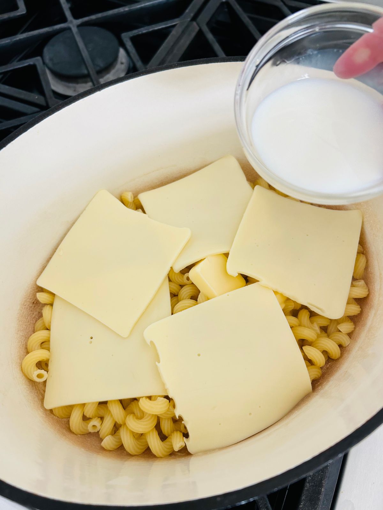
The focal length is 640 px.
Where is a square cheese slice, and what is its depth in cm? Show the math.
Position in the image: (229, 366)
Edge pixels: (216, 447), (245, 287)
Apparent size = √((245 − 216)² + (447 − 287)²) = 163 px
Real size ≈ 9.6 cm
Distance = focal length × real size ÷ apparent size = 640 × 9.6 ÷ 163 = 37.7 cm
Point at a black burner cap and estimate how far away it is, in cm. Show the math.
Position in the image: (71, 53)
Edge pixels: (43, 60), (118, 44)
Apparent size = √((118 − 43)² + (60 − 44)²) = 77 px
Real size ≈ 5.4 cm
Distance = focal length × real size ÷ apparent size = 640 × 5.4 ÷ 77 = 44.9 cm
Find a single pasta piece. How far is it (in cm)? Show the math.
Position in the image: (78, 420)
Edge pixels: (76, 404), (80, 434)
Apparent size = √((80 − 76)² + (434 − 404)²) = 30 px
Real size ≈ 1.8 cm
Distance = focal length × real size ÷ apparent size = 640 × 1.8 ÷ 30 = 38.4 cm
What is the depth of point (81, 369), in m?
0.386
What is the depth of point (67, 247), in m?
0.413
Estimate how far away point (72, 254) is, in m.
0.412
